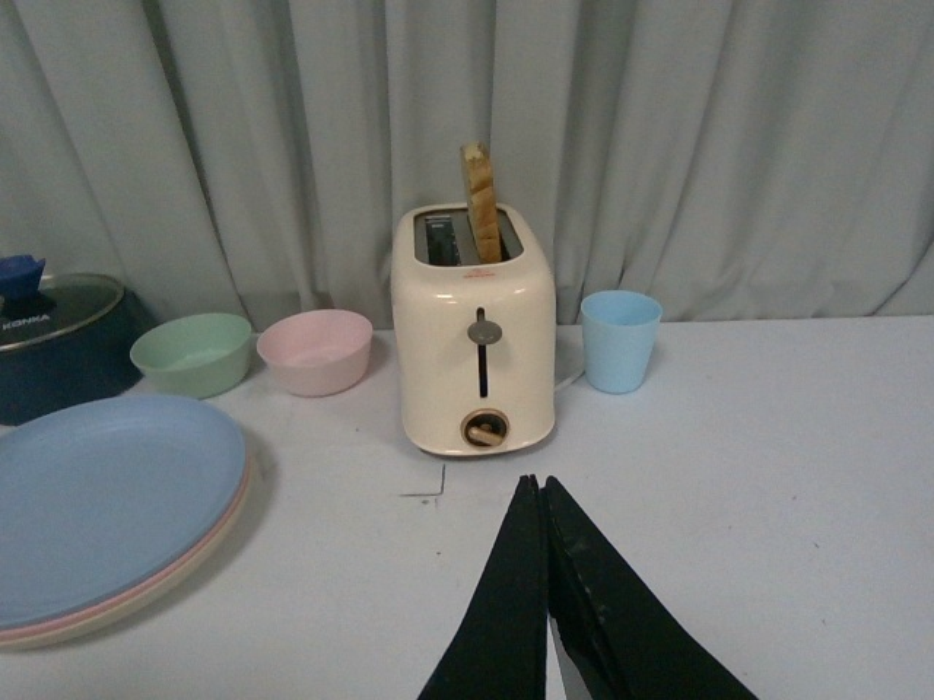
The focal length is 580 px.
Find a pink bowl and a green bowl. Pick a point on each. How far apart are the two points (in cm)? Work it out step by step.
Pink bowl: at (315, 350), depth ≈ 64.9 cm
Green bowl: at (190, 350), depth ≈ 64.5 cm
Gap in the image plane ≈ 14.0 cm
Depth gap = 64.9 - 64.5 = 0.4 cm
Total distance = √(gap in the image plane² + depth gap²) = √(14.0² + 0.4²) = 14.0 cm
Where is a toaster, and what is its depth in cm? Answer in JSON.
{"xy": [472, 320], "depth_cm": 42.6}
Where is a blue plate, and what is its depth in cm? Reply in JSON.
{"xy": [114, 484], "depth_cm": 47.7}
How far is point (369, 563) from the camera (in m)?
0.407
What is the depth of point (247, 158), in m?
0.569
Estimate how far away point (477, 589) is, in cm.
7.2
